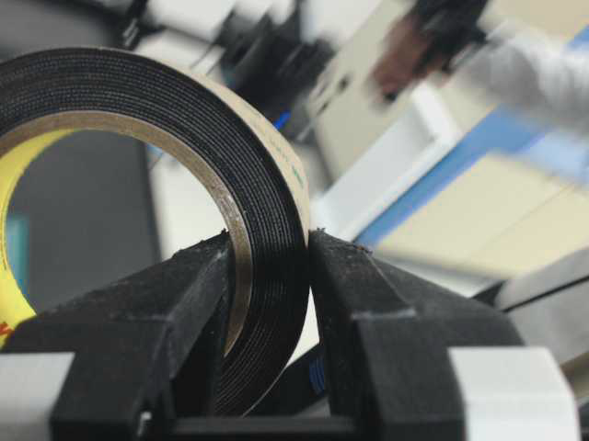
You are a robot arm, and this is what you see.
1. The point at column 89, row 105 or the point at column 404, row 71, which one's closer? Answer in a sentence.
Between the point at column 404, row 71 and the point at column 89, row 105, the one that comes first in depth is the point at column 89, row 105.
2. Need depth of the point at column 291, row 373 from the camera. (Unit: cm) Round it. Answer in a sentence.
In camera coordinates, the point at column 291, row 373 has a depth of 35 cm.
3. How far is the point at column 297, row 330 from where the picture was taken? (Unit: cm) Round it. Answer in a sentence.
The scene depth at the point at column 297, row 330 is 15 cm.
